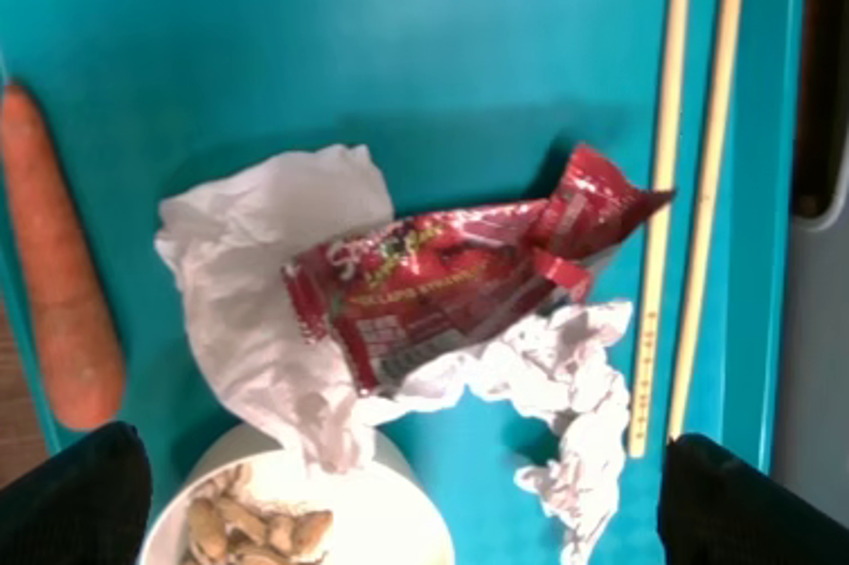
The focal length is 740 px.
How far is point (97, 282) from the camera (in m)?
0.27
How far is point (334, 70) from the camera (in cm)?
26.6
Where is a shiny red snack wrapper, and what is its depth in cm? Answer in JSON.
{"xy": [413, 289], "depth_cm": 26.0}
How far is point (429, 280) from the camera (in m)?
0.26
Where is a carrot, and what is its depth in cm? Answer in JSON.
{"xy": [77, 347], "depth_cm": 26.2}
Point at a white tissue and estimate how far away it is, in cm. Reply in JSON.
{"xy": [302, 199], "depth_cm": 26.6}
